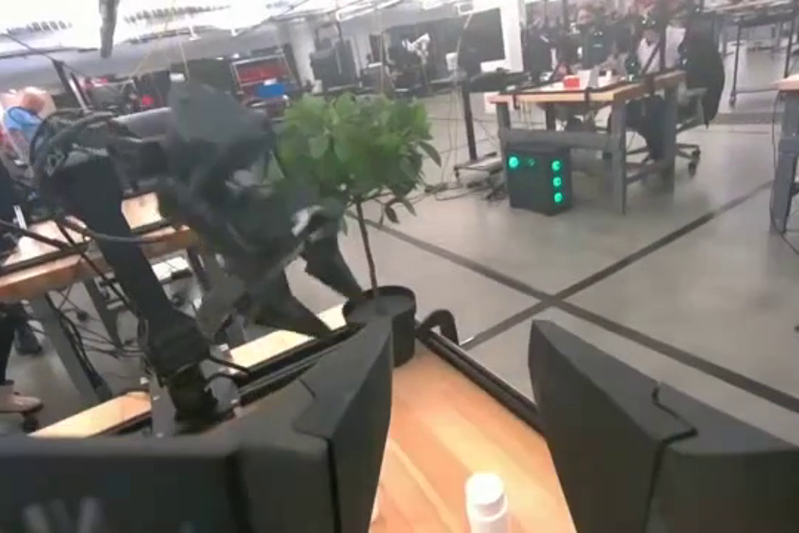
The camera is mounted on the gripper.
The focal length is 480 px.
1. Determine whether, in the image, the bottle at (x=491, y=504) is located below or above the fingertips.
below
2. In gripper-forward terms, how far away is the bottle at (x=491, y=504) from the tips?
24.1 cm
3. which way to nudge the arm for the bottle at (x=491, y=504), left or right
right
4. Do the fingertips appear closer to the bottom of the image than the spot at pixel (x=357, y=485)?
no
